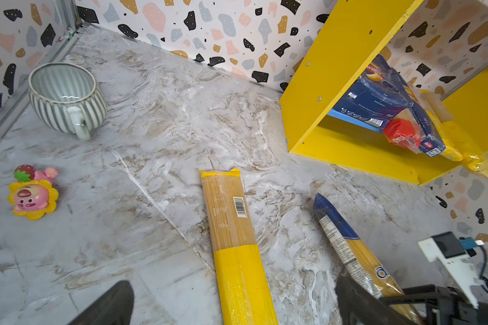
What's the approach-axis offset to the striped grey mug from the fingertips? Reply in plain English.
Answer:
About 26.5 cm along the axis.
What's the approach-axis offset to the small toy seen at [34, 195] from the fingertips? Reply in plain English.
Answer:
About 17.7 cm along the axis.
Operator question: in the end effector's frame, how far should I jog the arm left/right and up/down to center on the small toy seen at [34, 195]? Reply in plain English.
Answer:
You'd move 26.8 cm left and 5.6 cm down.
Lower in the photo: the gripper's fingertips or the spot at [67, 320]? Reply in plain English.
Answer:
In the photo, the spot at [67, 320] appears lower than the gripper's fingertips.
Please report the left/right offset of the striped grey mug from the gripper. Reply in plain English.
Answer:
Estimate: 24.5 cm left.
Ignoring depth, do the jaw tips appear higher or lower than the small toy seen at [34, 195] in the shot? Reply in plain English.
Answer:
The jaw tips are lower in the shot.
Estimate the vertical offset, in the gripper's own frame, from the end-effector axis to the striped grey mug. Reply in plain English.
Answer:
Just 3.7 cm up.
